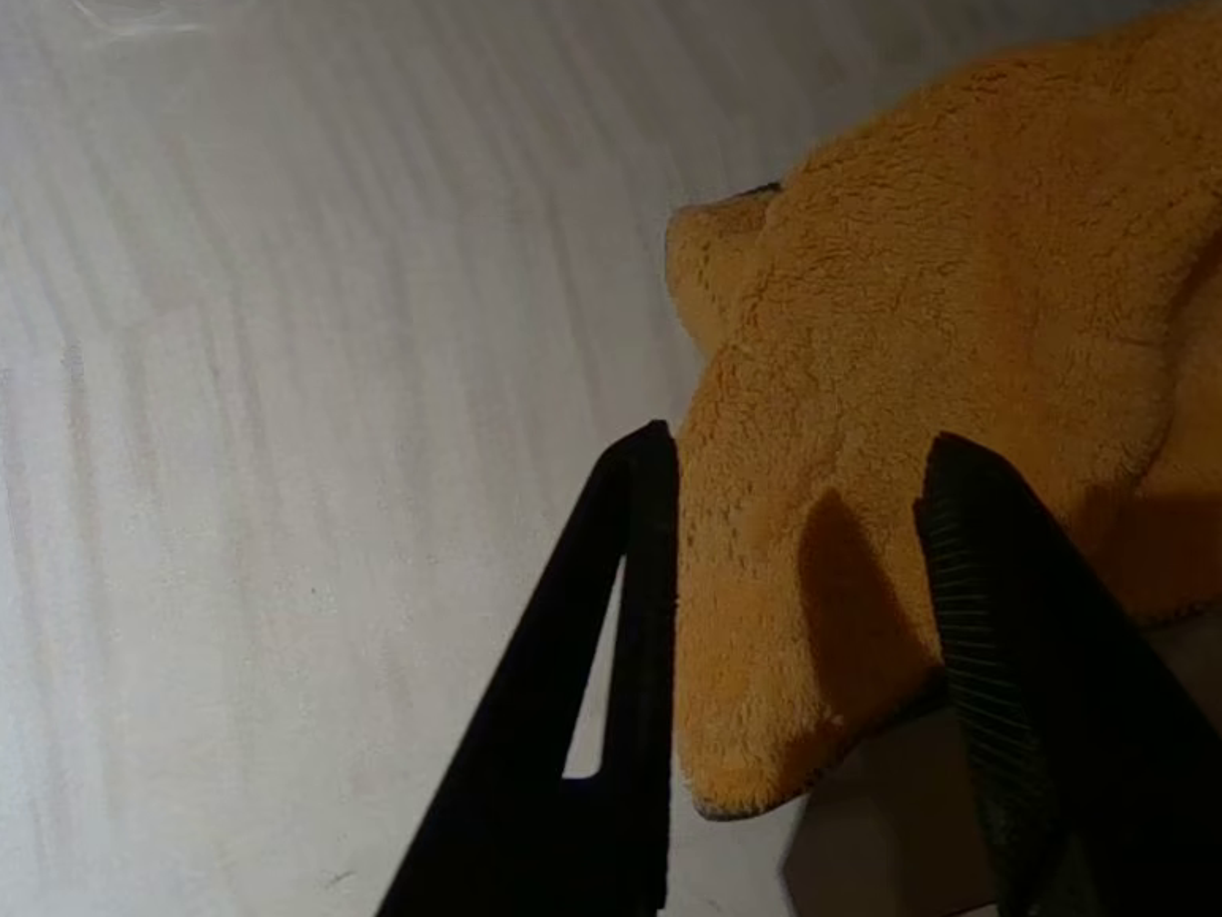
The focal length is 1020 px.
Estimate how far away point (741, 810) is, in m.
0.215
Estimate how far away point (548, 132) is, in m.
0.264
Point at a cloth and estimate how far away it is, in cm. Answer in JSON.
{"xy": [985, 342], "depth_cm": 19.9}
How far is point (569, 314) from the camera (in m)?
0.259
